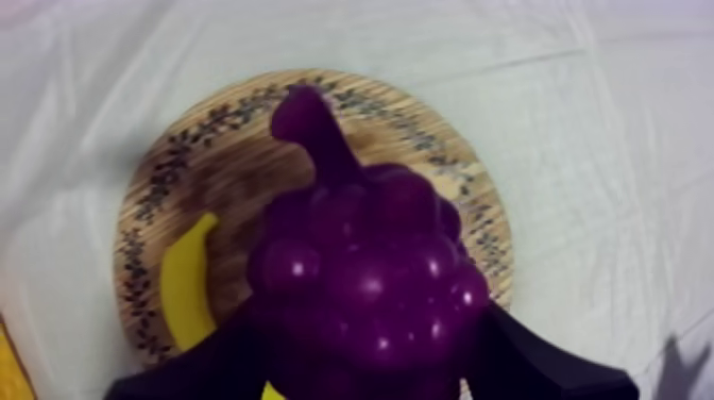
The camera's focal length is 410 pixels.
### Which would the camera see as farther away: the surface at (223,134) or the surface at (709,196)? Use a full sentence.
Looking at the surface at (223,134) and the surface at (709,196), the one further back is the surface at (709,196).

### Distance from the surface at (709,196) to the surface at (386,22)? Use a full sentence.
The distance from the surface at (386,22) to the surface at (709,196) is 44.1 cm.

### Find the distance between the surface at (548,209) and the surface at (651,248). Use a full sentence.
In the real scene, the surface at (548,209) and the surface at (651,248) are separated by 15.0 cm, point to point.

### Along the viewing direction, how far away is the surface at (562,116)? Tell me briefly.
The surface at (562,116) is at a depth of 34.9 cm.

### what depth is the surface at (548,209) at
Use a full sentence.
Along the camera's viewing axis, the surface at (548,209) is 34.3 cm out.

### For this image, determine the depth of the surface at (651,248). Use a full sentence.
The camera's distance to the surface at (651,248) comes out to 35.6 cm.

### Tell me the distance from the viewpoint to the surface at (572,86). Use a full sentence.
Measured from the camera, the surface at (572,86) is 35.2 cm away.

